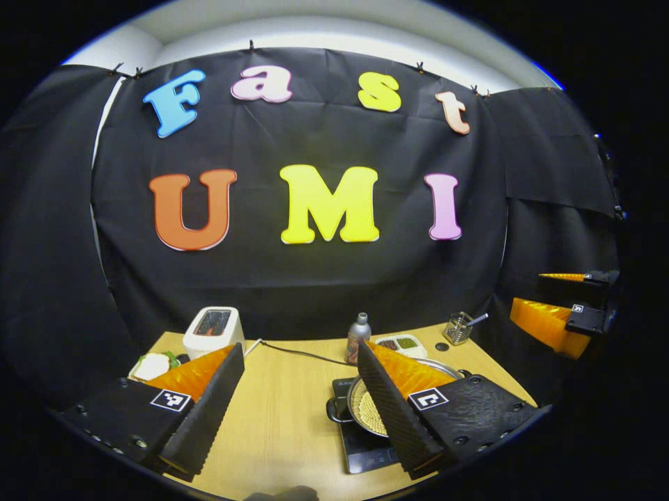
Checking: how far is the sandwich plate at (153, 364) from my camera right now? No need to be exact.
Approximately 35 centimeters.

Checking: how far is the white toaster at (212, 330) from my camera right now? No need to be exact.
Approximately 44 centimeters.

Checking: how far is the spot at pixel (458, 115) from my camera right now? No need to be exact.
Approximately 75 centimeters.

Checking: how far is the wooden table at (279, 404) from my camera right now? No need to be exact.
Approximately 39 centimeters.

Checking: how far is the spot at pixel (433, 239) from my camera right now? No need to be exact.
Approximately 81 centimeters.

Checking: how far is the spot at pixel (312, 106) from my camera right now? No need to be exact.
Approximately 60 centimeters.

